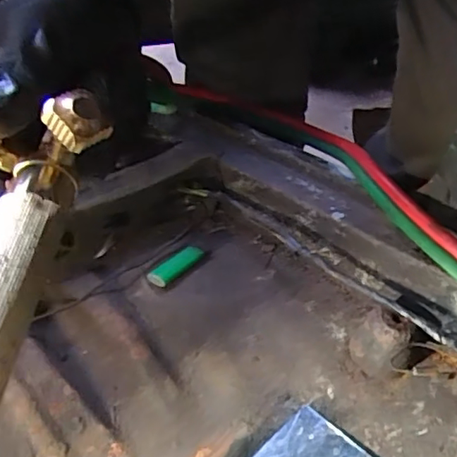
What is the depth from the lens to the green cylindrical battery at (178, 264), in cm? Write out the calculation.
Edge pixels: (152, 283), (199, 247)
Actual size across the view ≈ 6.3 cm
Apparent size = sqrt((199 - 152)^2 + (283 - 247)^2) = 59 px
Focal length ≈ 560 px
Distance from the camera = focal length * actual size / apparent size = 560 * 6.3 / 59 = 59.8 cm
